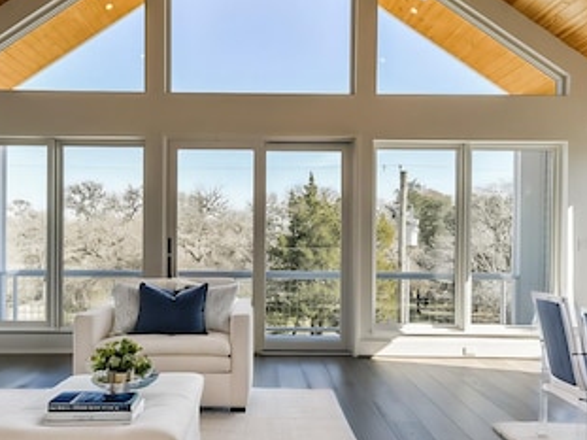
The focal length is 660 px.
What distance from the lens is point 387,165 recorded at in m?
7.04

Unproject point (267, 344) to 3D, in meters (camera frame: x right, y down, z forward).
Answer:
(-0.29, 1.34, 6.95)

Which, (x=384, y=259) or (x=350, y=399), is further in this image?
(x=384, y=259)

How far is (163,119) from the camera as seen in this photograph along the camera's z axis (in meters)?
6.79

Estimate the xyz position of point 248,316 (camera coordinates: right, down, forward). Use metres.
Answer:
(-0.33, 0.70, 4.73)

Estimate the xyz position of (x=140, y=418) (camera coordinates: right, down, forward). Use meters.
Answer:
(-0.70, 0.90, 2.91)

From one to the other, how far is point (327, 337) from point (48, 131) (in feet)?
12.0

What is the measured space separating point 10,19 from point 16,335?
3240 mm

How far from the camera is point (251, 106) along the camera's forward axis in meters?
6.85

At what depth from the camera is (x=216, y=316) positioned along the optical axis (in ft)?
16.4

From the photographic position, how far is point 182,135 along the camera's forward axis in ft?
22.4

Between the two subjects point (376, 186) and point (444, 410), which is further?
point (376, 186)

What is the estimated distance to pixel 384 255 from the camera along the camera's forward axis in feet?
22.9

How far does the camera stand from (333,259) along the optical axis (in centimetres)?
705

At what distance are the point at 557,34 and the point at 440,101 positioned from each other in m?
1.37

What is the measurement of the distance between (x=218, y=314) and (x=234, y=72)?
2949mm

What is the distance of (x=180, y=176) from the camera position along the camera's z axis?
691cm

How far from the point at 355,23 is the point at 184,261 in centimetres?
306

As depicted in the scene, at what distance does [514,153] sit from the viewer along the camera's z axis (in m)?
7.10

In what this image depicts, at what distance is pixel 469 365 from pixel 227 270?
103 inches

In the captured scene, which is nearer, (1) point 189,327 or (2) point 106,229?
(1) point 189,327
